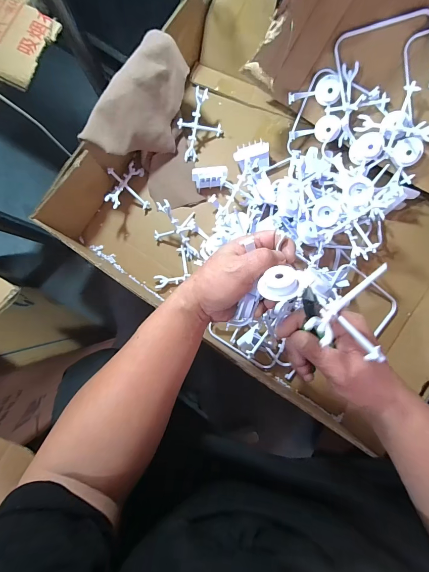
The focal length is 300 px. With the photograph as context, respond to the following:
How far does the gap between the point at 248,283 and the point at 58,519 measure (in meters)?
0.246

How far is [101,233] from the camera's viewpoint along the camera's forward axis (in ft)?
1.807

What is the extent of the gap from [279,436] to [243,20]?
902mm

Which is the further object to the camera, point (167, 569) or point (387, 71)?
point (387, 71)

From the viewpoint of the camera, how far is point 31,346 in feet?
1.636

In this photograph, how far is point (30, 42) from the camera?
0.397m

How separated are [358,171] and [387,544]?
0.504 meters

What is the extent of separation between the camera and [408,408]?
0.290m

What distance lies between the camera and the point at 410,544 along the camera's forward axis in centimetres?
32.1

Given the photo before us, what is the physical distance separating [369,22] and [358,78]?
73mm

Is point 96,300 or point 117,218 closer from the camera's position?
point 117,218

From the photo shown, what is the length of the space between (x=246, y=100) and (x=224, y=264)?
0.407m

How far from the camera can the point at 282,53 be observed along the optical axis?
44.2 cm

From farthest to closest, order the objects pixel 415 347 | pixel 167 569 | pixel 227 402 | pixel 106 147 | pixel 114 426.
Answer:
pixel 227 402, pixel 415 347, pixel 106 147, pixel 114 426, pixel 167 569

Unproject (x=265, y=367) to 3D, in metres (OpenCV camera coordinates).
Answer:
(0.087, 0.140, 0.521)

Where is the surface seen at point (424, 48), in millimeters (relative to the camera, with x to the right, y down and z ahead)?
(308, -350, 443)

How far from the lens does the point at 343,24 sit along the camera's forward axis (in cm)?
44.3

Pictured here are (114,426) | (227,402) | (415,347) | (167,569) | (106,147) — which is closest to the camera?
(167,569)

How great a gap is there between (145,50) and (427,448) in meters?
0.590

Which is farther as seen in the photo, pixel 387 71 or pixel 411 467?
pixel 387 71

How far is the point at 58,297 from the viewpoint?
83.1 centimetres

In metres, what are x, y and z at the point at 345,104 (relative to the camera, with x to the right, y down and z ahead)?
(0.205, -0.283, 0.469)

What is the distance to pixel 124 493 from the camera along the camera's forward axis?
0.283 m
